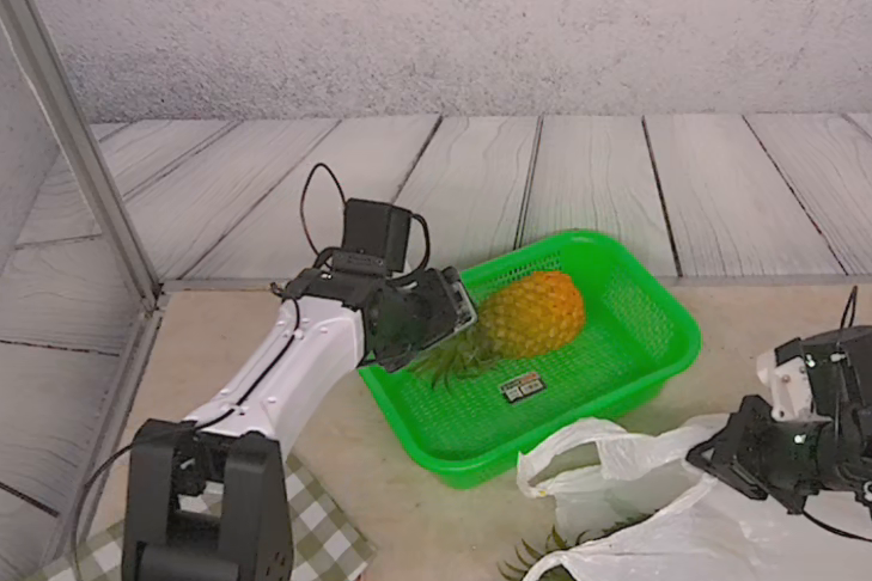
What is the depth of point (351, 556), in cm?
95.5
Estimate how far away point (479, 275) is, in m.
1.13
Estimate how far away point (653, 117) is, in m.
1.09
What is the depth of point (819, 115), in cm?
108.6
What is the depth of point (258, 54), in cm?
101.9
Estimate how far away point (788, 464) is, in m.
0.73
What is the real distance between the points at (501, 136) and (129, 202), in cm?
49.2
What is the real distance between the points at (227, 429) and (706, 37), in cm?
70.4
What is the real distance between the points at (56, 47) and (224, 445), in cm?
66.0
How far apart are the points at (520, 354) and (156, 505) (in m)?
0.59
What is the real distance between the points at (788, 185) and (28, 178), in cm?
90.8
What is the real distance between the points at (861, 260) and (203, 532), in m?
1.00
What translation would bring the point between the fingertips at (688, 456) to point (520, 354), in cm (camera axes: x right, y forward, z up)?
-15.8, 25.6, 9.3
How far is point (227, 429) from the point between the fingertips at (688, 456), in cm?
43.5
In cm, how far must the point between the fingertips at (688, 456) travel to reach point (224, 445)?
43.5
